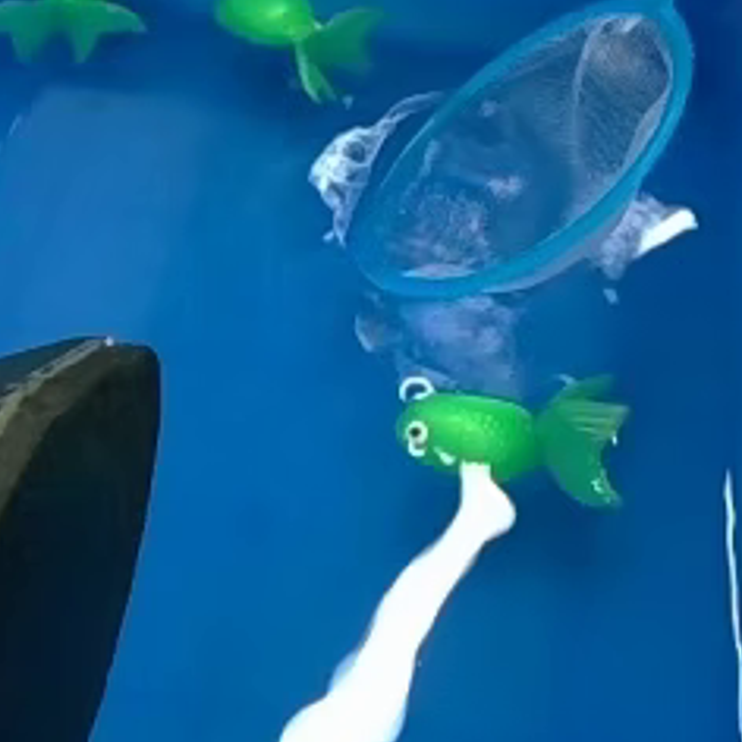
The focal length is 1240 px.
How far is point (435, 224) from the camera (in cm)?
21.7
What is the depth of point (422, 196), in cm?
22.1
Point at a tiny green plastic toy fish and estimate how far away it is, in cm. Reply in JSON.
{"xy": [265, 14], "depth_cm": 25.2}
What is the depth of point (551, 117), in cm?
21.4
